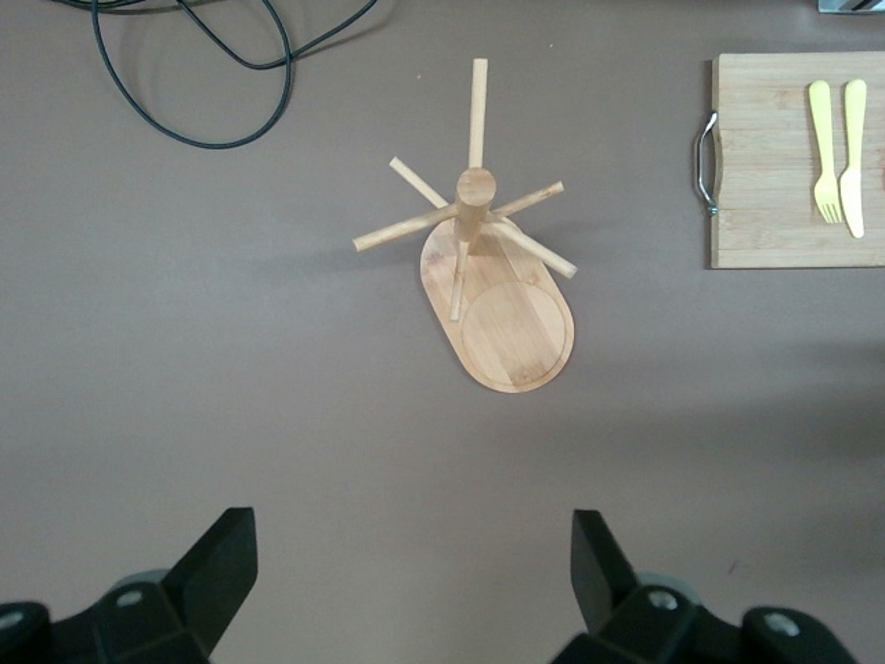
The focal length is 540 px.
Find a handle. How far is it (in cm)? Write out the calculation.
Location: (819, 90)
Edge pixels: (819, 80), (823, 171)
Size in the image = sqrt((823 - 819)^2 + (171 - 80)^2) = 91 px
True size: about 10.0 cm
Depth = focal length * true size / size in the image = 540 * 10.0 / 91 = 59.3 cm
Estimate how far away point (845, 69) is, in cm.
59.7
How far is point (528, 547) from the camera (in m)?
0.638
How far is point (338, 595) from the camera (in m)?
0.639
